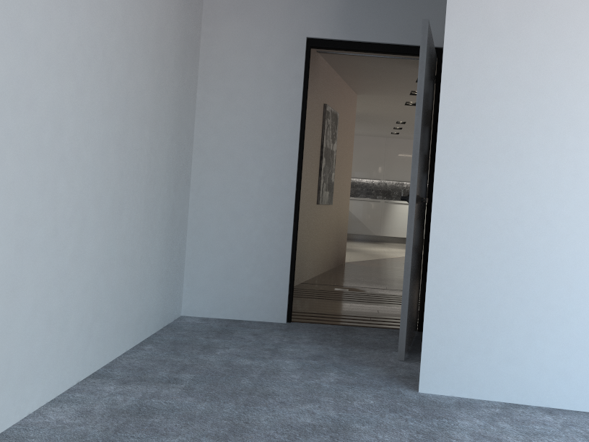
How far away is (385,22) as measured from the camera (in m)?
4.55

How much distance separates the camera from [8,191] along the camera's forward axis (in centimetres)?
235

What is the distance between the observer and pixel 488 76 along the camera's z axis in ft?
9.89

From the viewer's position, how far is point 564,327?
116 inches

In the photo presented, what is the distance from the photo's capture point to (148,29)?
360 centimetres

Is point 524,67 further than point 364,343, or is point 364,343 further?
point 364,343

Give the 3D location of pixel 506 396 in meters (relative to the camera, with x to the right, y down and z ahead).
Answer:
(1.03, 0.85, 3.02)

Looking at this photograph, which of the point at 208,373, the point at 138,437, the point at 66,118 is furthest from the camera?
the point at 208,373

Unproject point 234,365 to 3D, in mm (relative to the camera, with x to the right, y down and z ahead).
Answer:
(-314, 774, 3475)

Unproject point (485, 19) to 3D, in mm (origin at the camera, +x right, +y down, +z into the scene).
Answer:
(935, -991, 3013)

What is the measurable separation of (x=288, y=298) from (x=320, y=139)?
2.99m

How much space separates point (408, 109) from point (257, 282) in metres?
6.42

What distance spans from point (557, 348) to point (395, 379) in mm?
854

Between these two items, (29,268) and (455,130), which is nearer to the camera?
(29,268)

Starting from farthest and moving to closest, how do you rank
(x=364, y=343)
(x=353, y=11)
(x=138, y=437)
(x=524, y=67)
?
(x=353, y=11) → (x=364, y=343) → (x=524, y=67) → (x=138, y=437)

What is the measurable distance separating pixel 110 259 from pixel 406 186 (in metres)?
12.6

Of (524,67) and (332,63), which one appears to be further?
(332,63)

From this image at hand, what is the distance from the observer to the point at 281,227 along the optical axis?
467 cm

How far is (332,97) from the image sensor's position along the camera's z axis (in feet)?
25.3

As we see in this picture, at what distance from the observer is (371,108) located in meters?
10.6

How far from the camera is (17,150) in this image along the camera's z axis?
238cm

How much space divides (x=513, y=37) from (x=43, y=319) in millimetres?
2450

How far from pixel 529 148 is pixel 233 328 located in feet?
7.77
